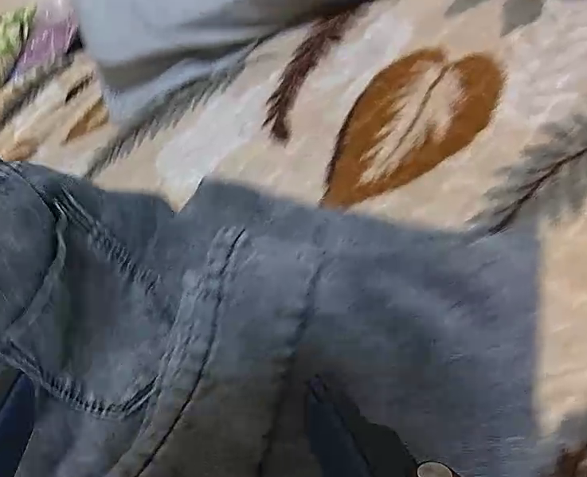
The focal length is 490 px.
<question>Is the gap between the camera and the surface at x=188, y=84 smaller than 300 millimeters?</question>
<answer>no</answer>
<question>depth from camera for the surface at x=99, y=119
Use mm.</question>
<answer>544 millimeters</answer>
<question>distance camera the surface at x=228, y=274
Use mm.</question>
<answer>283 millimeters</answer>
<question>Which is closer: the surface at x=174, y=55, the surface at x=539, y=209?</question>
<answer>the surface at x=539, y=209</answer>
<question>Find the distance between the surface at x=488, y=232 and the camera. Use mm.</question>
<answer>276 millimeters</answer>
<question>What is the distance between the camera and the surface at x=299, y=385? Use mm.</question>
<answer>243 millimeters</answer>
